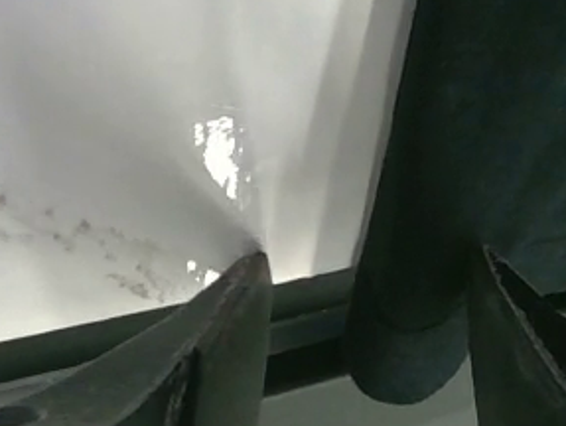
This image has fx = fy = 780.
Between pixel column 127, row 101 and pixel column 535, row 243, the object deeper in the scene is pixel column 535, row 243.
Looking through the camera, pixel column 407, row 115 is about 13.3 centimeters away.
A straight line from pixel column 71, row 83 to pixel column 531, row 139 would be 8.3 centimeters long.
Pixel column 531, row 139 appears at a camera distance of 14.3 centimeters.
From the lens, pixel column 71, row 83 is about 11.3 centimeters away.
Pixel column 541, row 308 is at a depth of 11.0 centimeters.
The range from the camera to pixel column 320, row 12 is 11.8 centimeters.
Going straight from pixel column 320, row 12 to pixel column 535, row 243 covers 8.1 centimeters.
